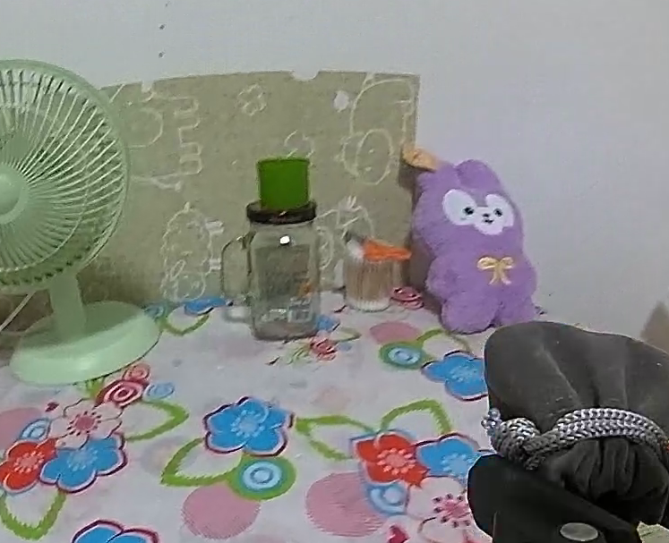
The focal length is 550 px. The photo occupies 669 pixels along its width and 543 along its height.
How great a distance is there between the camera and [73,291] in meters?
0.541

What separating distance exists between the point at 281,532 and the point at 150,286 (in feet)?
1.429

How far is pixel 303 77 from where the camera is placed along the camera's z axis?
25.06 inches

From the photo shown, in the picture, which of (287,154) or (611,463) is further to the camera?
(287,154)

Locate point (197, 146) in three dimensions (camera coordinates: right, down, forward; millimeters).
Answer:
(-157, -156, 639)

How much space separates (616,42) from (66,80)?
698 millimetres

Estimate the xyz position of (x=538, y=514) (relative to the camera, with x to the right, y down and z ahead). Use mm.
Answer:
(42, 46, 97)

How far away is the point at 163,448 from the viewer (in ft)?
1.322

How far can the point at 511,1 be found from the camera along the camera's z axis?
0.642 meters

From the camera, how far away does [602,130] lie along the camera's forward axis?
2.369 feet

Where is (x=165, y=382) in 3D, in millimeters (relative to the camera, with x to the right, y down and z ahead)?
(-161, 102, 500)

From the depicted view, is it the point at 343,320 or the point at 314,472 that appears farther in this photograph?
the point at 343,320

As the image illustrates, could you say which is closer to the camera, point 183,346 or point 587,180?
point 183,346

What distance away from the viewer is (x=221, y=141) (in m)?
0.643

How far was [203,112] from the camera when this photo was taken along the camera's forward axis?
2.059ft

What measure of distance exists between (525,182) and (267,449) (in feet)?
1.721

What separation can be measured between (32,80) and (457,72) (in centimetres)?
48.8

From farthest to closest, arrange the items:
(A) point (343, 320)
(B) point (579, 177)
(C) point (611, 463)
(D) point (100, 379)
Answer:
(B) point (579, 177), (A) point (343, 320), (D) point (100, 379), (C) point (611, 463)

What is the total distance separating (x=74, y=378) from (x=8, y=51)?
408 mm

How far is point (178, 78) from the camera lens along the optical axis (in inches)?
23.90

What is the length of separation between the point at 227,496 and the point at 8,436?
224 millimetres

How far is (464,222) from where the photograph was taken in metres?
0.622

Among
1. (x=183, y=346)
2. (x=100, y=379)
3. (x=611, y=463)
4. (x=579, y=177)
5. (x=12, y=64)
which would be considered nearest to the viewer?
(x=611, y=463)
